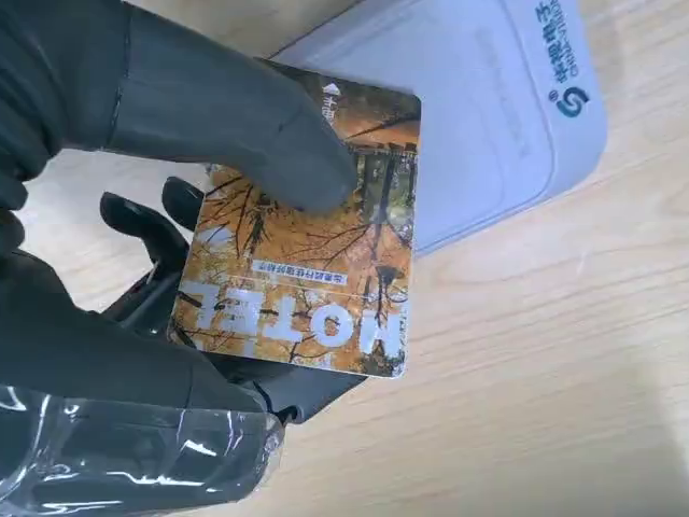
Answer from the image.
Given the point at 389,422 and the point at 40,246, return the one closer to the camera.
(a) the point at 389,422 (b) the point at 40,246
b
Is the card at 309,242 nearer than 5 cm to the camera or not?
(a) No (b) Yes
a
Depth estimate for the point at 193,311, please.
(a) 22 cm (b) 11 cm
b
